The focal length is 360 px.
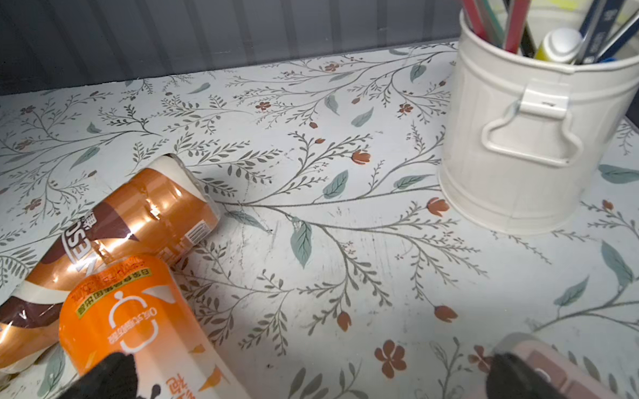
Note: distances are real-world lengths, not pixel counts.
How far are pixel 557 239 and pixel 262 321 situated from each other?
7.42 inches

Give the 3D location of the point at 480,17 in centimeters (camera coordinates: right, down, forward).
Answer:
(7.7, -8.2, 16.9)

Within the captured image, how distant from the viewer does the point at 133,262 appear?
194mm

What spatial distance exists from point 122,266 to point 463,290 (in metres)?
0.191

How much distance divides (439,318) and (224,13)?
391 millimetres

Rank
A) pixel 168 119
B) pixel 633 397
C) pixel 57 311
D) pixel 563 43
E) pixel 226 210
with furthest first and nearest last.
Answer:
pixel 168 119
pixel 226 210
pixel 57 311
pixel 633 397
pixel 563 43

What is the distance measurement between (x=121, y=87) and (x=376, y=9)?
32.2 cm

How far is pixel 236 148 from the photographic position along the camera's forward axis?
0.331 m

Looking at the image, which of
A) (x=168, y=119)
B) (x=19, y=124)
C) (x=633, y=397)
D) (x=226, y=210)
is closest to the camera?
(x=633, y=397)

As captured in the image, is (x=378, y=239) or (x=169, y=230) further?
(x=378, y=239)

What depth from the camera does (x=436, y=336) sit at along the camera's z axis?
206mm

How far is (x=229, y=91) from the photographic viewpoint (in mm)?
395

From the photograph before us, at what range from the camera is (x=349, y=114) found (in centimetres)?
34.1

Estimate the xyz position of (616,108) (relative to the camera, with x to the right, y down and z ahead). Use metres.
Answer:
(0.141, -0.041, 0.172)

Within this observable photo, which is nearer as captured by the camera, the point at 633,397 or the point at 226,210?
the point at 633,397

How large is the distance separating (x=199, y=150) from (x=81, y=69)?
0.890ft

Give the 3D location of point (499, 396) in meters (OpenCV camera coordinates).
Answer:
(0.045, 0.045, 0.095)

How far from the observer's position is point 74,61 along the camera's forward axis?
0.460 metres

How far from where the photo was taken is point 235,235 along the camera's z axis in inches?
10.50

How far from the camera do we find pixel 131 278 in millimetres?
184

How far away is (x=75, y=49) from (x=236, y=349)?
440mm

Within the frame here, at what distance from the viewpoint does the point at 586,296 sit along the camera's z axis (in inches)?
8.23

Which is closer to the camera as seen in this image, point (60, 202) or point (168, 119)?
point (60, 202)
